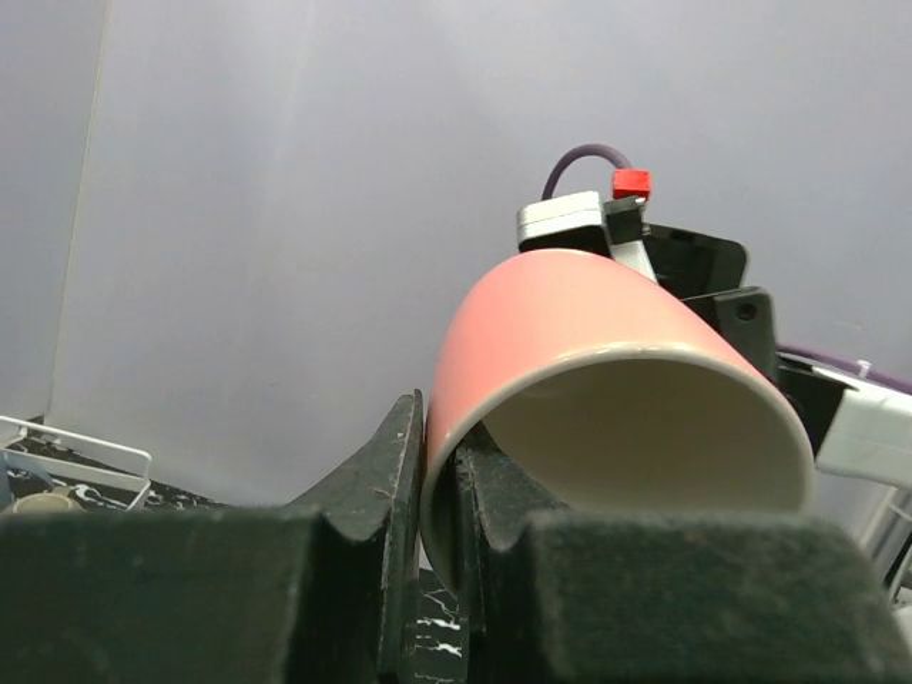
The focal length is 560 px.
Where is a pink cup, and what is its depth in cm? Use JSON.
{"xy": [600, 384], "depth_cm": 17.8}
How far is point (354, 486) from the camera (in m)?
0.089
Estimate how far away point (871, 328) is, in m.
0.578
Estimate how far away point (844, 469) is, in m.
0.320
